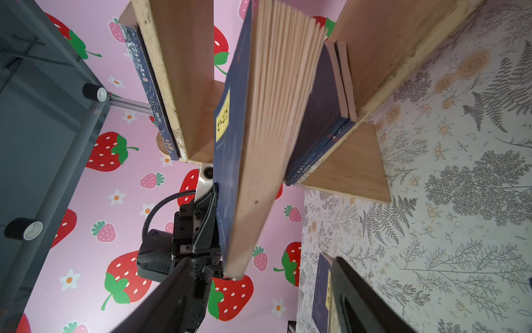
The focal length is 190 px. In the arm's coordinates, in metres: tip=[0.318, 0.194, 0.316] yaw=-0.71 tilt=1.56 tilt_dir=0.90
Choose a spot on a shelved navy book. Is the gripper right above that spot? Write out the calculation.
Shelved navy book: at (324, 126)
Going straight down, the gripper lands: right of the picture
Error right in the picture ≈ 0.035 m, ignoring height (the point only appears left of the landing spot because of the viewpoint)
Error up in the picture ≈ 0.168 m
Picture right, in the arm's axes = (cos(yaw), sin(yaw)) = (cos(-0.71), sin(-0.71)) = (0.758, -0.652)
Picture up, in the arm's axes = (-sin(yaw), cos(yaw)) = (0.652, 0.758)
Move = error right · picture right + error up · picture up = 0.035 · (0.758, -0.652) + 0.168 · (0.652, 0.758) = (0.136, 0.105) m
New position = tip + move = (0.318, 0.194) + (0.136, 0.105) = (0.454, 0.299) m
Length of the move = √(0.136² + 0.105²) = 0.172 m
Lined up (within 0.02 m)? 0.172 ≥ 0.02, so no
